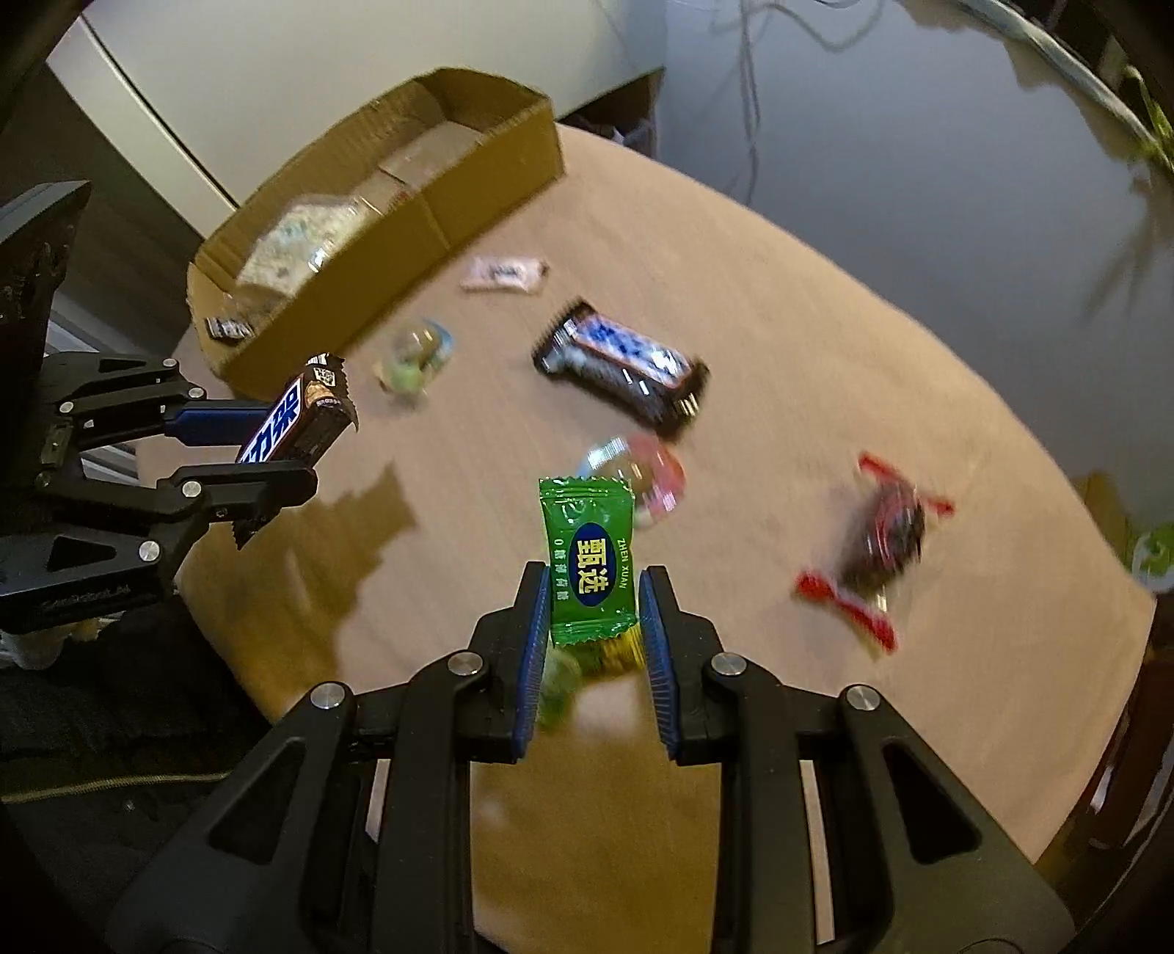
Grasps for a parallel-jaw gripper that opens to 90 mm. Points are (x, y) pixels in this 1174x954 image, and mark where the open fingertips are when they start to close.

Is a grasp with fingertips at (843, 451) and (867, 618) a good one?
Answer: No

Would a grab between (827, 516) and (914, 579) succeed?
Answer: Yes

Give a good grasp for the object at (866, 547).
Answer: [[825, 524], [916, 574]]

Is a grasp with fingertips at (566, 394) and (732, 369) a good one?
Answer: No

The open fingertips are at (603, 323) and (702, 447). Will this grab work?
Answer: No

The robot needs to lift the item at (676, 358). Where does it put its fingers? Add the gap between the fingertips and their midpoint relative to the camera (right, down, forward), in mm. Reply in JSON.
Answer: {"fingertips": [[587, 407], [640, 324]], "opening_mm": 52, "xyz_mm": [13, -48, 216]}

